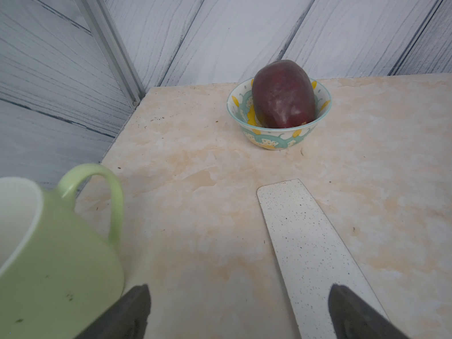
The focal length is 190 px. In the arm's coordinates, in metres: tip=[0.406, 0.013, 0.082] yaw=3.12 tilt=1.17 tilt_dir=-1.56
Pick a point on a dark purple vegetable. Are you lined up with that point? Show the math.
Dark purple vegetable: at (284, 105)
Going straight down, the gripper lands at: (238, 309)
Offset right in the image ~ 0.058 m
Offset up in the image ~ 0.161 m
Image right, in the arm's axes = (cos(yaw), sin(yaw)) = (cos(3.12), sin(3.12)) = (-1.000, 0.022)
Image up, in the arm's axes = (-sin(yaw), cos(yaw)) = (-0.022, -1.000)
Move = offset right * image right + offset up * image up = 0.058 * (-1.000, 0.022) + 0.161 * (-0.022, -1.000) = (-0.062, -0.160) m
Target = tip + move = (0.406, 0.013) + (-0.062, -0.160) = (0.344, -0.147) m
Distance to move = sqrt((-0.062)**2 + (-0.160)**2) = 0.172 m
Lined up (within 0.02 m)? 0.172 >= 0.02, so no
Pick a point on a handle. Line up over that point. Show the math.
Handle: at (67, 187)
Going straight down, the gripper lands at: (238, 309)
Offset right in the image ~ -0.095 m
Offset up in the image ~ 0.048 m
Image right, in the arm's axes = (cos(yaw), sin(yaw)) = (cos(3.12), sin(3.12)) = (-1.000, 0.022)
Image up, in the arm's axes = (-sin(yaw), cos(yaw)) = (-0.022, -1.000)
Move = offset right * image right + offset up * image up = -0.095 * (-1.000, 0.022) + 0.048 * (-0.022, -1.000) = (0.094, -0.050) m
Target = tip + move = (0.406, 0.013) + (0.094, -0.050) = (0.500, -0.037) m
Distance to move = sqrt(0.094**2 + (-0.050)**2) = 0.106 m
Lined up before moving (within 0.02 m)? 0.106 >= 0.02, so no
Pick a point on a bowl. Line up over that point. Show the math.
Bowl: at (271, 138)
Going straight down, the gripper lands at: (238, 309)
Offset right in the image ~ 0.044 m
Offset up in the image ~ 0.146 m
Image right, in the arm's axes = (cos(yaw), sin(yaw)) = (cos(3.12), sin(3.12)) = (-1.000, 0.022)
Image up, in the arm's axes = (-sin(yaw), cos(yaw)) = (-0.022, -1.000)
Move = offset right * image right + offset up * image up = 0.044 * (-1.000, 0.022) + 0.146 * (-0.022, -1.000) = (-0.047, -0.145) m
Target = tip + move = (0.406, 0.013) + (-0.047, -0.145) = (0.359, -0.132) m
Distance to move = sqrt((-0.047)**2 + (-0.145)**2) = 0.152 m
Lined up before moving (within 0.02 m)? 0.152 >= 0.02, so no
